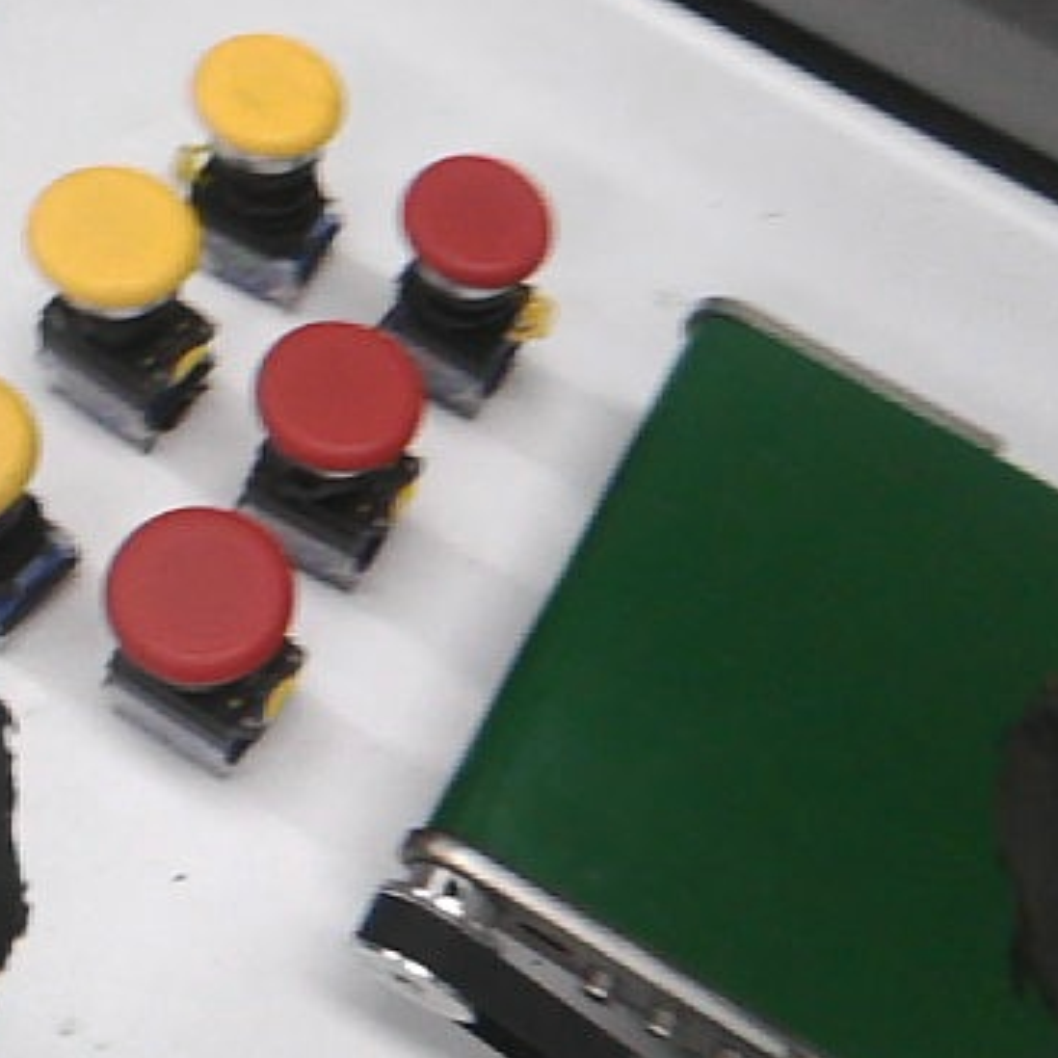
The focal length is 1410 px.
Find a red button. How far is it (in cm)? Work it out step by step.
Pixel: (203, 588)
Endpoints: (105, 598), (293, 598)
Apparent size = 293 - 105 = 188 px
Actual size ≈ 3.7 cm
Distance = focal length × actual size / apparent size = 1410 × 3.7 / 188 = 27.8 cm
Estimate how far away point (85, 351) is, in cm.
34.8
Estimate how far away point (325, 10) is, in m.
0.460
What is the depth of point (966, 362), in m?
0.441
